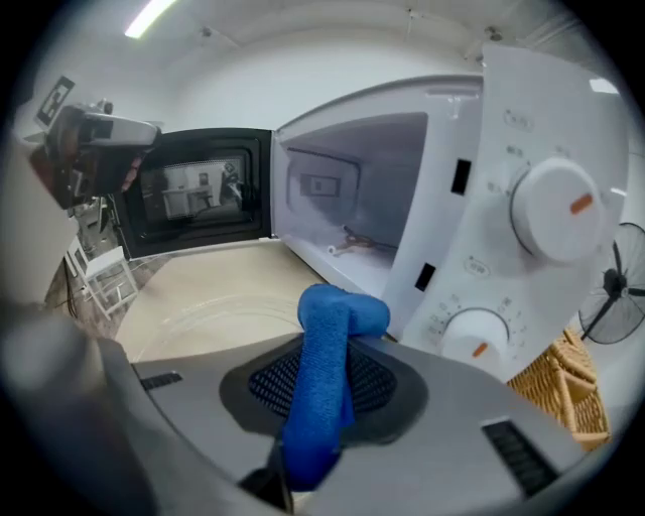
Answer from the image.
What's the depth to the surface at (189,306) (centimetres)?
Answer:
16.4 cm from the camera.
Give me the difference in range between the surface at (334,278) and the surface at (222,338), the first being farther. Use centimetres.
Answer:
Around 7.8 cm, I think.
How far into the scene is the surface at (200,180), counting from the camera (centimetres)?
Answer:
Close to 23.6 cm.
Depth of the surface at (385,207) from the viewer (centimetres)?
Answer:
Roughly 39.3 cm from the viewpoint.
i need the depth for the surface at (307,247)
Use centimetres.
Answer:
Estimated at 26.5 cm.
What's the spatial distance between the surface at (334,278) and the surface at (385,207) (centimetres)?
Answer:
Best guess: 28.7 cm.
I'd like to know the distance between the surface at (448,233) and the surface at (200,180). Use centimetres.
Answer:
Around 39.6 cm.
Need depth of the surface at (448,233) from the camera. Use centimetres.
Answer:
I'd say 9.2 cm.
